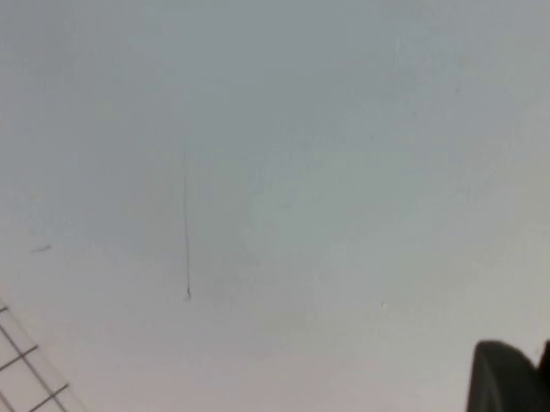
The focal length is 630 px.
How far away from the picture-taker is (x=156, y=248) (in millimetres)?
545

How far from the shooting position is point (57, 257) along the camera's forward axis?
1.913 feet

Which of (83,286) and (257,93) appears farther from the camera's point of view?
(83,286)

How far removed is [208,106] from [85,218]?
161 mm

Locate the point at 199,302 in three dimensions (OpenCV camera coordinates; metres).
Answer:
(-0.065, 0.084, 0.549)

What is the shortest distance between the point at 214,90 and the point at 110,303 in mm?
227

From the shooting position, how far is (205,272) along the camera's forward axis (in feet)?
1.76

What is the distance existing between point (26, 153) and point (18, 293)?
0.469 ft

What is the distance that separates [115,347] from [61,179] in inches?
6.49

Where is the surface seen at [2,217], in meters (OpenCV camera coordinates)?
(-0.251, 0.011, 0.589)

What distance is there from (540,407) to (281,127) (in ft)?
1.31

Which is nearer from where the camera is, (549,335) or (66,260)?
(549,335)

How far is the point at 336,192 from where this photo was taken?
1.568ft

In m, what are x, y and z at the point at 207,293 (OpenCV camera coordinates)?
(-0.058, 0.075, 0.543)

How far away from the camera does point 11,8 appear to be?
0.52 metres

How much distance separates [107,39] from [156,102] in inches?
2.42

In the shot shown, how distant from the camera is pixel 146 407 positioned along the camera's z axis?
0.61 meters

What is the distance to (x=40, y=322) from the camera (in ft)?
2.01

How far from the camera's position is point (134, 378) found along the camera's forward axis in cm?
59.9

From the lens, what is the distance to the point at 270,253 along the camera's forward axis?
512mm
